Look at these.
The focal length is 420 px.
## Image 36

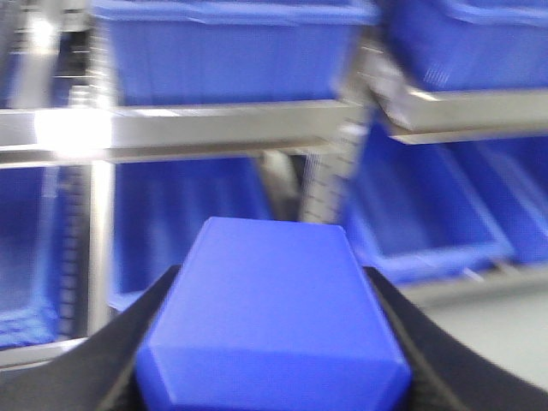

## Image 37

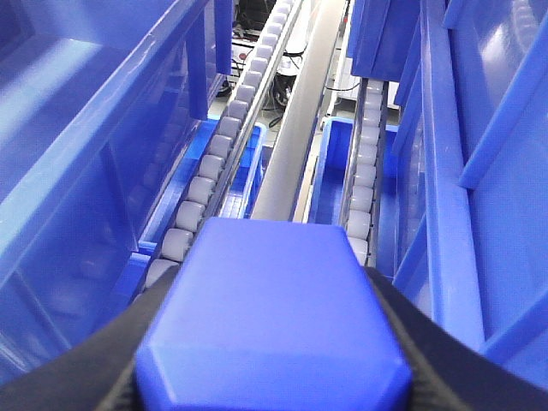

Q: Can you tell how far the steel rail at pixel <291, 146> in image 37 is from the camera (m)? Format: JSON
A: {"answer_m": 0.480}
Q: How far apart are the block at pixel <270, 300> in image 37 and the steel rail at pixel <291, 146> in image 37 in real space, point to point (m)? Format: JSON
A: {"answer_m": 0.404}
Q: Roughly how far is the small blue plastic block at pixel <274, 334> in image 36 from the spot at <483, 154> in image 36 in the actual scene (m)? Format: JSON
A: {"answer_m": 1.351}
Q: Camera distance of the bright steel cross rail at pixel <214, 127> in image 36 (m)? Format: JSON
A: {"answer_m": 0.666}
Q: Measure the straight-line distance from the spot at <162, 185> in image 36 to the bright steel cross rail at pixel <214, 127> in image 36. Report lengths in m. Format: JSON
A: {"answer_m": 0.538}
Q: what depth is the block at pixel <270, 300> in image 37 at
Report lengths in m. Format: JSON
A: {"answer_m": 0.083}
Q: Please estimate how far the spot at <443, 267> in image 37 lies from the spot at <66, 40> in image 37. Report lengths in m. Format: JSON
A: {"answer_m": 0.619}
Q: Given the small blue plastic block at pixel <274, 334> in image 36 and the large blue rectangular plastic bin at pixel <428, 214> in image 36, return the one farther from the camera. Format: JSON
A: {"answer": "large blue rectangular plastic bin"}
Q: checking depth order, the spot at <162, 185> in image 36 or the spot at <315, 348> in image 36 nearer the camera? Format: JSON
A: {"answer": "spot at <315, 348> in image 36"}
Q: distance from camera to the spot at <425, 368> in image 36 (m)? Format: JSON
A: {"answer_m": 0.072}
